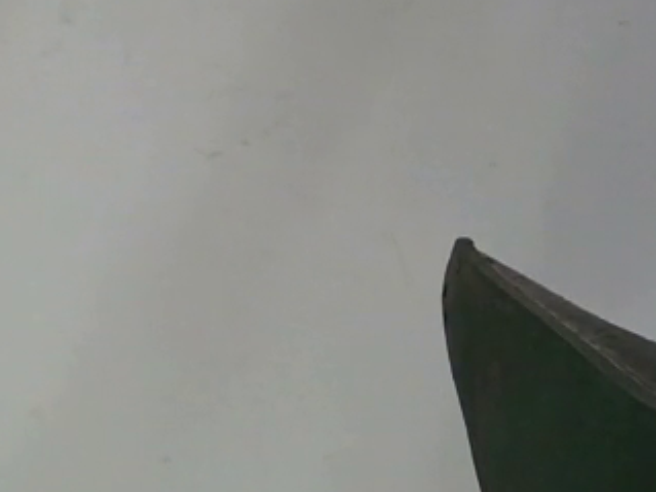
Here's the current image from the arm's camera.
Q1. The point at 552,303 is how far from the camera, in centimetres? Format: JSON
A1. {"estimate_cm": 12}

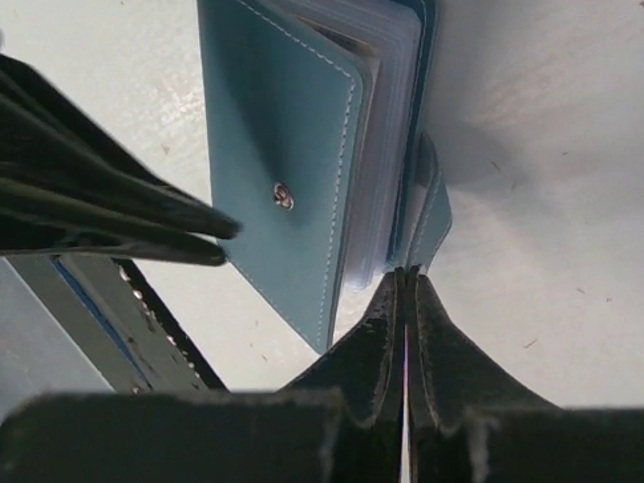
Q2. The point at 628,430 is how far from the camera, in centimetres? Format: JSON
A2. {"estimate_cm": 3}

